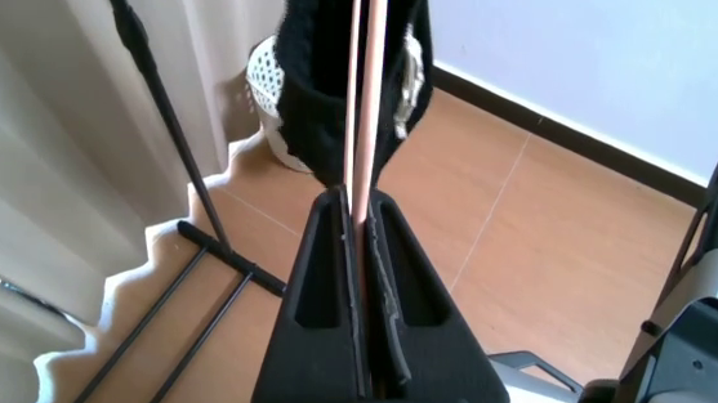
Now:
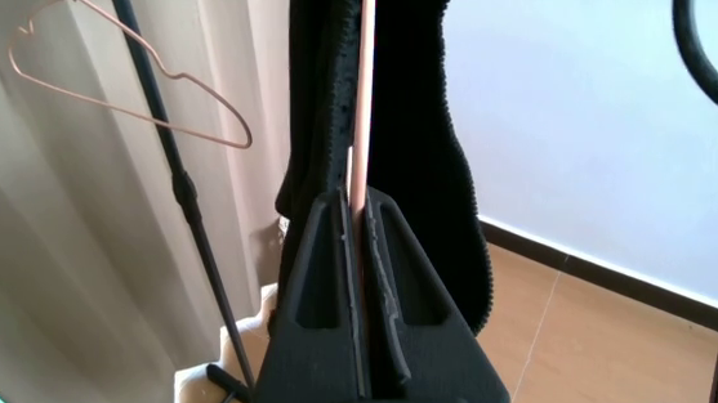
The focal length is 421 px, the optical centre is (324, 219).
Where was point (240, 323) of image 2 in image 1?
[207, 180]
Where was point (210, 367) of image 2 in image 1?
[181, 223]
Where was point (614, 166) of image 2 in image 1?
[611, 19]
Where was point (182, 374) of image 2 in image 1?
[152, 229]
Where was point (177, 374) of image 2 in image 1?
[147, 229]
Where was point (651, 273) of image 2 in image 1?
[618, 136]
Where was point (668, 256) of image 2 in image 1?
[638, 120]
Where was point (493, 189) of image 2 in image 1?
[477, 41]
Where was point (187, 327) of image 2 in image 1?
[153, 185]
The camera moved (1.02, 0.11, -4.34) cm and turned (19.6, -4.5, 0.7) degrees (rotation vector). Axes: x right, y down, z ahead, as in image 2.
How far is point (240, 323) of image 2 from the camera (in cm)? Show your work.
In image 1: (207, 180)
Lens distortion: small
Without the rotation = (207, 180) rotated by (-19.6, 4.5, -0.7) degrees = (240, 327)
Disparity in y = 327 - 323 = 4 px, too small to triangulate
Depth ~ 141.4 cm
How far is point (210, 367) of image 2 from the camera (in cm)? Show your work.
In image 1: (181, 223)
Lens distortion: small
Without the rotation = (181, 223) rotated by (-19.6, 4.5, -0.7) degrees = (210, 373)
Disparity in y = 373 - 367 = 6 px, too small to triangulate
Depth ~ 132.1 cm
